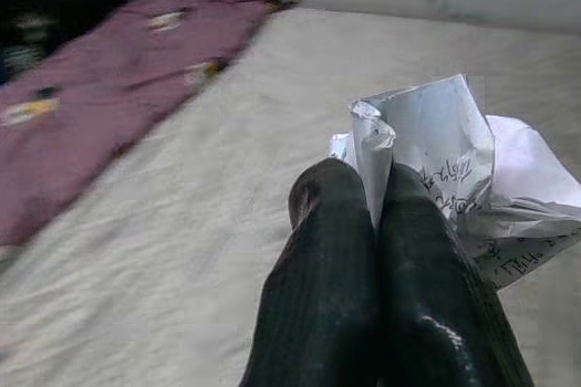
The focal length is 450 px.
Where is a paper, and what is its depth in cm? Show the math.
Pixel: (516, 208)
Edges: (355, 102), (554, 255)
Size in pixels = √((554 - 355)² + (255 - 102)²) = 251 px
Actual size ≈ 6.1 cm
Depth = focal length · actual size / size in pixels = 450 · 6.1 / 251 = 10.9 cm
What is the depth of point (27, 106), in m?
0.864
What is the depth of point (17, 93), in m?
0.901
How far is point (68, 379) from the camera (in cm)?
45.5
